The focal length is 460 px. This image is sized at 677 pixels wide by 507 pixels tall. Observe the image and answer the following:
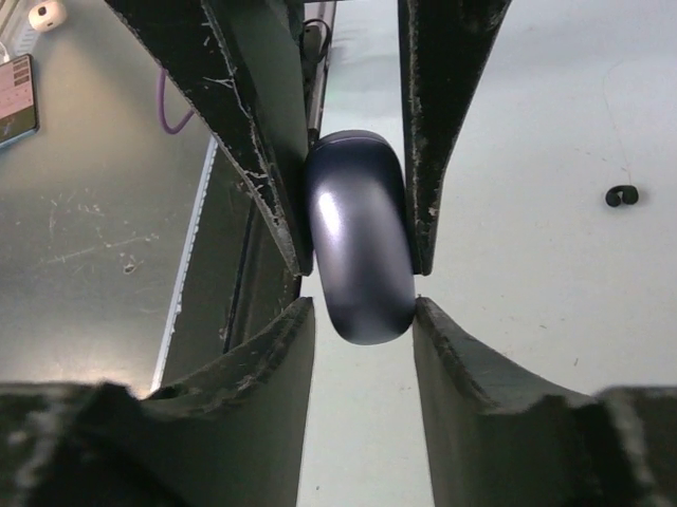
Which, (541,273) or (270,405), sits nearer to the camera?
(270,405)

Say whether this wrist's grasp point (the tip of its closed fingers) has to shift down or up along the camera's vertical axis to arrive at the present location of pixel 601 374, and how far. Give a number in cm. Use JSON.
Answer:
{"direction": "down", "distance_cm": 7.9}

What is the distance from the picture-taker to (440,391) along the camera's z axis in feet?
0.302

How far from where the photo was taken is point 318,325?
1.385 ft

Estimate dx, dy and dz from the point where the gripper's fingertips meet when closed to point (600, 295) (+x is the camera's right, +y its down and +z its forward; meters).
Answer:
(0.214, 0.018, 0.223)

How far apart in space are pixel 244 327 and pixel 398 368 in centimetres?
15.0

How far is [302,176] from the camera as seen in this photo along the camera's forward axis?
0.127 m

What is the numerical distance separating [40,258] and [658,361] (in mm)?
623

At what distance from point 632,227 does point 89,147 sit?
2.026 feet

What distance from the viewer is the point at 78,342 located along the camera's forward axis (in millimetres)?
472

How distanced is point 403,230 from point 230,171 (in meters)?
0.430

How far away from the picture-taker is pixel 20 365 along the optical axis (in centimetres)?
47.8

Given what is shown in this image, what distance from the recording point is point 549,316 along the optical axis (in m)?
0.376

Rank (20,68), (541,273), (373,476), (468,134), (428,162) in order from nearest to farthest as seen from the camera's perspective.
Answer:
1. (428,162)
2. (373,476)
3. (541,273)
4. (468,134)
5. (20,68)

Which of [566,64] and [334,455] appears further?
[566,64]

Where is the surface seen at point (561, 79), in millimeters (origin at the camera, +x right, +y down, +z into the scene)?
(237, -185, 469)

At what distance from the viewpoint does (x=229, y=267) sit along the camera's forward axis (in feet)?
1.527

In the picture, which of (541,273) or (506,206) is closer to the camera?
(541,273)

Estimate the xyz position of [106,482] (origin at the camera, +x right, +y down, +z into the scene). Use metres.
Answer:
(-0.018, 0.018, 0.037)

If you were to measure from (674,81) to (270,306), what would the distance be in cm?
46.2

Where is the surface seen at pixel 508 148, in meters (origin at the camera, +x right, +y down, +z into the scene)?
(0.172, -0.107, 0.451)

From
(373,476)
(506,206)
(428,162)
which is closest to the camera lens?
(428,162)

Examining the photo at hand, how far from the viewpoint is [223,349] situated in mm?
431

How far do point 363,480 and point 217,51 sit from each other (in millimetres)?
355

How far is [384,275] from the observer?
0.116 meters

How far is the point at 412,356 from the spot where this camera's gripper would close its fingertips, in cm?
25.8

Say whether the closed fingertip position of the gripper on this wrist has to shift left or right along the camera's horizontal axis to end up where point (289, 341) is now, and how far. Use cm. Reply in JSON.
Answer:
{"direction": "left", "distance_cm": 2.0}
